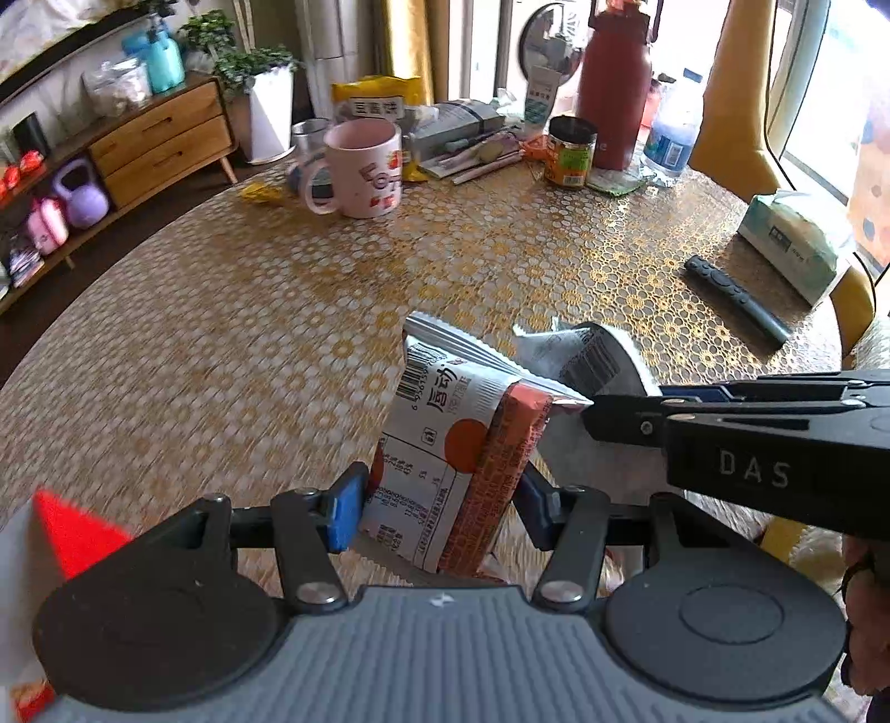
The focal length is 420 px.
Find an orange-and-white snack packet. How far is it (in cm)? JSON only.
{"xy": [457, 444], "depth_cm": 13.2}
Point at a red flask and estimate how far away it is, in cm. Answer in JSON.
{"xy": [611, 88], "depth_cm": 44.0}
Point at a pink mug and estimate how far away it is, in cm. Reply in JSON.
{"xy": [361, 167], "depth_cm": 39.5}
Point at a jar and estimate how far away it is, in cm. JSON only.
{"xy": [567, 152], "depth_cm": 45.3}
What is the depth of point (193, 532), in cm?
7.8
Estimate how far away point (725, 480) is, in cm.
9.1
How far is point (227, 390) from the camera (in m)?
0.33
